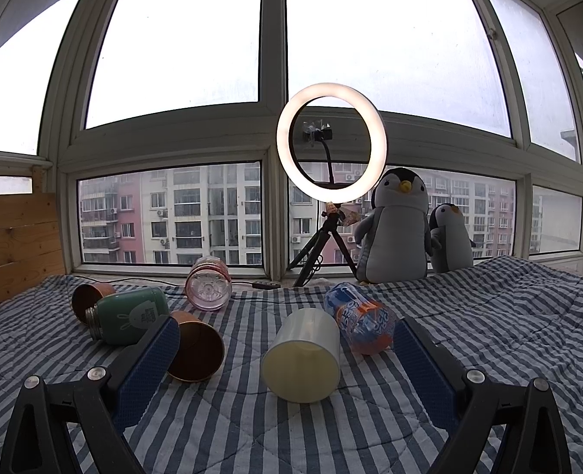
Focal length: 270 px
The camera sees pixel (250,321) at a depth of 41.6 centimetres.
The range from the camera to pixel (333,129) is 60.9 centimetres.
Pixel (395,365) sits 27.7 centimetres from the camera.
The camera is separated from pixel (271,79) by 62.1 centimetres.
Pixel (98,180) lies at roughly 68.7 centimetres from the camera.
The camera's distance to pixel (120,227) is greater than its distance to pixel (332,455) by 56.1 centimetres.
